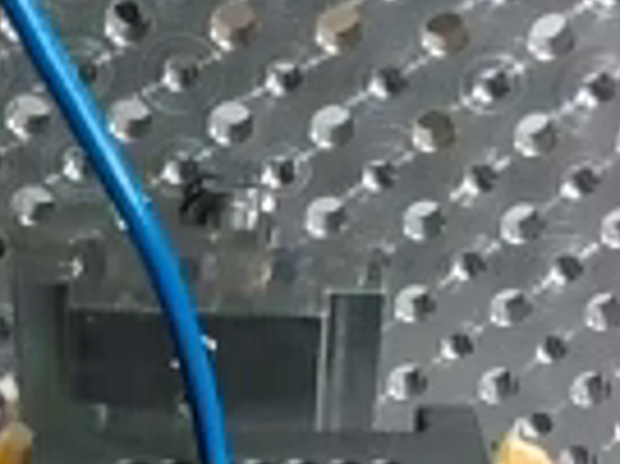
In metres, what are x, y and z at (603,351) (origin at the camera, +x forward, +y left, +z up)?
(0.301, -0.063, -0.026)

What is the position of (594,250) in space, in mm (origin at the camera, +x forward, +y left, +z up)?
(289, -59, -4)

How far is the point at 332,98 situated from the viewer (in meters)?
0.27

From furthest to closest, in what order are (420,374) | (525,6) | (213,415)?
1. (420,374)
2. (525,6)
3. (213,415)

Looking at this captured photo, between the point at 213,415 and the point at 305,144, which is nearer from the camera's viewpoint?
the point at 213,415

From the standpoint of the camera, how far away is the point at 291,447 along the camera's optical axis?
12.1 cm

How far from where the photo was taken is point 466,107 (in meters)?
0.27

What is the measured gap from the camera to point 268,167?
0.28m

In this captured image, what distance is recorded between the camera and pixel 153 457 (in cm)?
12.0

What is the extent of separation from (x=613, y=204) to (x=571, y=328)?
0.098ft

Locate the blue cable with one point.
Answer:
(52,43)

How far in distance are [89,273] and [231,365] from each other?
20 mm

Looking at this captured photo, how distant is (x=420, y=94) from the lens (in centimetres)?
27.2

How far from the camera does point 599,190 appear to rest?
0.28 metres

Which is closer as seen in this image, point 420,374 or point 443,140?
point 443,140

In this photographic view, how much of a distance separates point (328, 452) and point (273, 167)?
16.2cm

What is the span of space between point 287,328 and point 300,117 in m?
0.12

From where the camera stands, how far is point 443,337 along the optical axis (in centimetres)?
29.9
